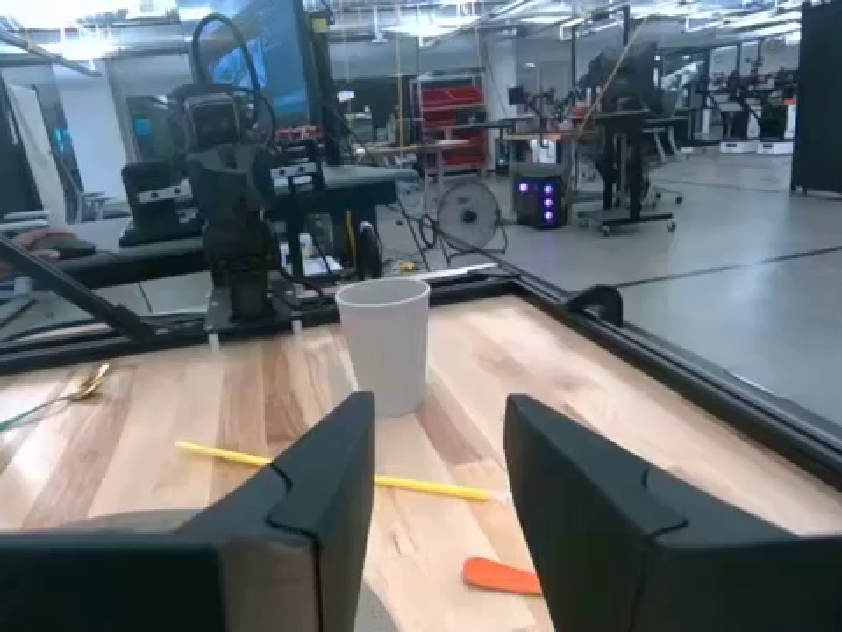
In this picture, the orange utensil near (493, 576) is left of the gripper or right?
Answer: For the orange utensil near (493, 576), it's right.
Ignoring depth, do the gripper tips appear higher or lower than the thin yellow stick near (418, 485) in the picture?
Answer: In the picture, the gripper tips appear higher than the thin yellow stick near (418, 485).
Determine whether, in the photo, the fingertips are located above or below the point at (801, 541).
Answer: In the photo, the fingertips are above the point at (801, 541).
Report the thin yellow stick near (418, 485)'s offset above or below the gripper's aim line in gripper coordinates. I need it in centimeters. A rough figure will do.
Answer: Go 20cm down.
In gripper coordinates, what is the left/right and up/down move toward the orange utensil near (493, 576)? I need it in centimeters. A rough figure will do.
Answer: Shift 5cm right and 19cm down.
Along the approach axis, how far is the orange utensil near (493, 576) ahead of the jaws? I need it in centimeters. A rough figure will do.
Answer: That'd be 15cm.
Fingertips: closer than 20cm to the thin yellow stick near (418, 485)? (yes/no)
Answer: No.
